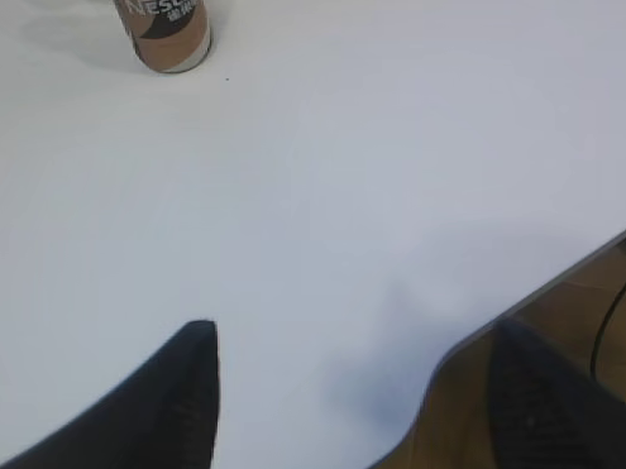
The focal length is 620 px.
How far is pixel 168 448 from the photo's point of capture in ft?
0.307

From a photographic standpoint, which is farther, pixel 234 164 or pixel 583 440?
pixel 234 164

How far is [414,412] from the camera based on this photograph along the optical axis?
32.2 centimetres

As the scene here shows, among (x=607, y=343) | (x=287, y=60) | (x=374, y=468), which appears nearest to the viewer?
(x=374, y=468)

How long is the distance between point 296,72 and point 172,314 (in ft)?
0.647

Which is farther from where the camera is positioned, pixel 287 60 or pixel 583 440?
pixel 287 60

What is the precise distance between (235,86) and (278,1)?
9.5 centimetres

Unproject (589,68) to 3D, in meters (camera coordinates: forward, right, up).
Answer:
(0.427, 0.195, 0.117)

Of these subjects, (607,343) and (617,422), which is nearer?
(617,422)

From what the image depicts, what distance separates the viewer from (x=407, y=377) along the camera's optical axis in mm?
331

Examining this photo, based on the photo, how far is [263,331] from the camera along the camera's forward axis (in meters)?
0.351

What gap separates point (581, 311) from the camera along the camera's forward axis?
113.4 cm

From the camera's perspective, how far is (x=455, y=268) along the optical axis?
35.9 centimetres

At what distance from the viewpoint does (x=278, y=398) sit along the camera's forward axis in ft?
1.087

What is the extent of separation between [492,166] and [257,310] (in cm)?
17.4

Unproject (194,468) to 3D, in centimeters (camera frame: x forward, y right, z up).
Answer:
(10.6, -1.9, -3.8)

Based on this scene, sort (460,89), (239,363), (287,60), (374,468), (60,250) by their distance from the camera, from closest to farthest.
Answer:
(374,468), (239,363), (60,250), (460,89), (287,60)

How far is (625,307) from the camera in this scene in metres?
1.127

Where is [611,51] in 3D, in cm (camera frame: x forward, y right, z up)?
(43.4, 21.4, 13.2)

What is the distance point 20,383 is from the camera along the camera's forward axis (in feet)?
1.145

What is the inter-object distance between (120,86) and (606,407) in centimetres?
43.2

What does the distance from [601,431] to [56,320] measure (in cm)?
34.0

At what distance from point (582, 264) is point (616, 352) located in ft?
2.770
